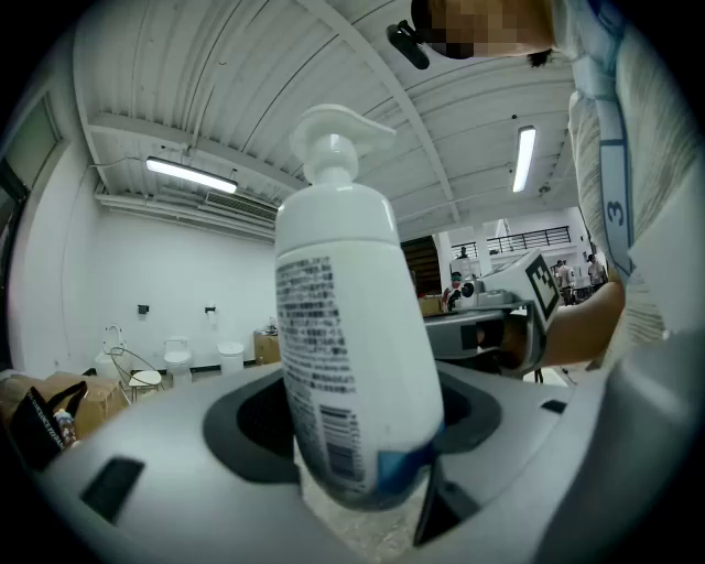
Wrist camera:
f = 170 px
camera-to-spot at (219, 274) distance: 2.5m
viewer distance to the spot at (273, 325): 2.8m
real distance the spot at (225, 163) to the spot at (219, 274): 1.9m
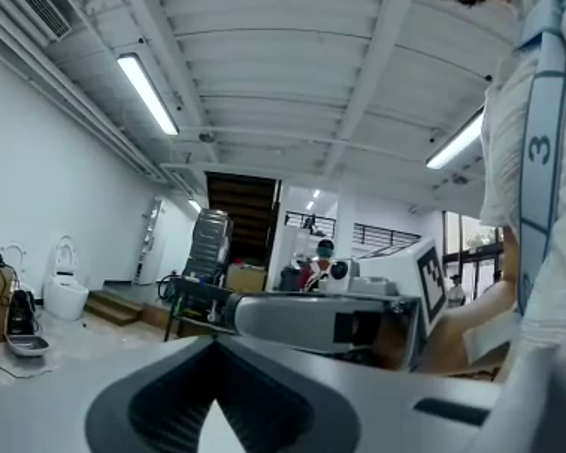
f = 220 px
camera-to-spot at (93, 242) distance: 2.6m
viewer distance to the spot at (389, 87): 1.9m
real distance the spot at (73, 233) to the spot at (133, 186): 1.6m
